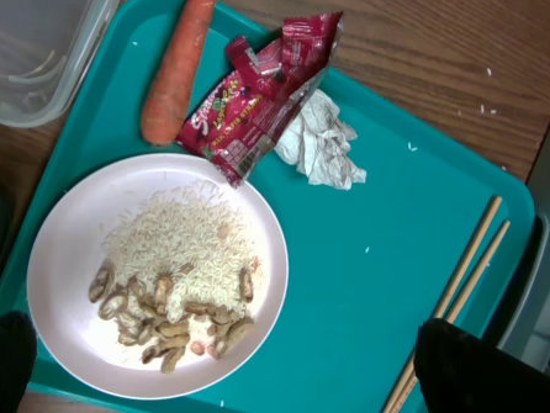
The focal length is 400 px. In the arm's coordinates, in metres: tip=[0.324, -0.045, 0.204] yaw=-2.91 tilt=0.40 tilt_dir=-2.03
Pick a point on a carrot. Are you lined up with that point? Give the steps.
Carrot: at (167, 102)
Going straight down, the gripper lands at: (151, 197)
Error right in the image ≈ 0.009 m
Error up in the image ≈ 0.066 m
Image right, in the arm's axes = (cos(yaw), sin(yaw)) = (cos(-2.91), sin(-2.91)) = (-0.973, -0.230)
Image up, in the arm's axes = (-sin(yaw), cos(yaw)) = (0.230, -0.973)
Move = error right * image right + error up * image up = 0.009 * (-0.973, -0.230) + 0.066 * (0.230, -0.973) = (0.006, -0.066) m
Goal = tip + move = (0.324, -0.045) + (0.006, -0.066) = (0.330, -0.111) m
Length of the move = sqrt(0.006^2 + (-0.066)^2) = 0.066 m
Lined up (within 0.02 m)? 0.066 >= 0.02, so no
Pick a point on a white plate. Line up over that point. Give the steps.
White plate: at (68, 253)
Going straight down, the gripper lands at: (151, 197)
Error right in the image ≈ -0.058 m
Error up in the image ≈ -0.038 m
Image right, in the arm's axes = (cos(yaw), sin(yaw)) = (cos(-2.91), sin(-2.91)) = (-0.973, -0.230)
Image up, in the arm's axes = (-sin(yaw), cos(yaw)) = (0.230, -0.973)
Move = error right * image right + error up * image up = -0.058 * (-0.973, -0.230) + (-0.038) * (0.230, -0.973) = (0.048, 0.050) m
Goal = tip + move = (0.324, -0.045) + (0.048, 0.050) = (0.372, 0.005) m
Length of the move = sqrt(0.048^2 + 0.050^2) = 0.069 m
Lined up to begin with (within 0.02 m)? 0.069 >= 0.02, so no
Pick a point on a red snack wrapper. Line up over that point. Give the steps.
Red snack wrapper: at (232, 130)
Going straight down, the gripper lands at: (151, 197)
Error right in the image ≈ 0.057 m
Error up in the image ≈ 0.048 m
Image right, in the arm's axes = (cos(yaw), sin(yaw)) = (cos(-2.91), sin(-2.91)) = (-0.973, -0.230)
Image up, in the arm's axes = (-sin(yaw), cos(yaw)) = (0.230, -0.973)
Move = error right * image right + error up * image up = 0.057 * (-0.973, -0.230) + 0.048 * (0.230, -0.973) = (-0.044, -0.060) m
Goal = tip + move = (0.324, -0.045) + (-0.044, -0.060) = (0.280, -0.105) m
Length of the move = sqrt((-0.044)^2 + (-0.060)^2) = 0.074 m
Lined up to begin with (within 0.02 m)? 0.074 >= 0.02, so no
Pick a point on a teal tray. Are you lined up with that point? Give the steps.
Teal tray: at (326, 365)
Going straight down, the gripper lands at: (151, 197)
Error right in the image ≈ 0.153 m
Error up in the image ≈ -0.159 m
Image right, in the arm's axes = (cos(yaw), sin(yaw)) = (cos(-2.91), sin(-2.91)) = (-0.973, -0.230)
Image up, in the arm's axes = (-sin(yaw), cos(yaw)) = (0.230, -0.973)
Move = error right * image right + error up * image up = 0.153 * (-0.973, -0.230) + (-0.159) * (0.230, -0.973) = (-0.185, 0.120) m
Goal = tip + move = (0.324, -0.045) + (-0.185, 0.120) = (0.139, 0.075) m
Length of the move = sqrt((-0.185)^2 + 0.120^2) = 0.221 m
Lined up (within 0.02 m)? 0.221 >= 0.02, so no
